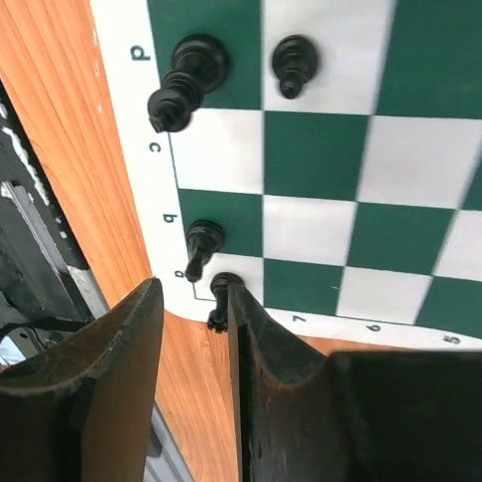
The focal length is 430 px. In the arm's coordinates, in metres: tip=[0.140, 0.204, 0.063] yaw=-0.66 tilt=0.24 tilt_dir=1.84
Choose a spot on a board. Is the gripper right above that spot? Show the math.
Board: pixel (420, 195)
Going straight down, the gripper lands at: (219, 203)
Offset right in the picture: about 0.078 m
Offset up in the picture: about 0.016 m
Picture right, in the arm's axes = (cos(yaw), sin(yaw)) = (cos(-0.66), sin(-0.66)) = (0.790, -0.613)
Picture up, in the arm's axes = (-sin(yaw), cos(yaw)) = (0.613, 0.790)
Move = offset right * picture right + offset up * picture up = 0.078 * (0.790, -0.613) + 0.016 * (0.613, 0.790) = (0.071, -0.035) m
New position = tip + move = (0.140, 0.204) + (0.071, -0.035) = (0.211, 0.169) m
Distance to move = sqrt(0.071^2 + (-0.035)^2) = 0.079 m
Lined up (within 0.02 m)? 0.079 >= 0.02, so no
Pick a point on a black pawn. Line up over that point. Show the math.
Black pawn: pixel (295, 54)
Going straight down, the gripper lands at: (219, 203)
Offset right in the picture: about 0.026 m
Offset up in the picture: about 0.067 m
Picture right, in the arm's axes = (cos(yaw), sin(yaw)) = (cos(-0.66), sin(-0.66)) = (0.790, -0.613)
Picture up, in the arm's axes = (-sin(yaw), cos(yaw)) = (0.613, 0.790)
Move = offset right * picture right + offset up * picture up = 0.026 * (0.790, -0.613) + 0.067 * (0.613, 0.790) = (0.062, 0.037) m
New position = tip + move = (0.140, 0.204) + (0.062, 0.037) = (0.202, 0.241) m
Distance to move = sqrt(0.062^2 + 0.037^2) = 0.072 m
Lined up to begin with (within 0.02 m)? 0.072 >= 0.02, so no
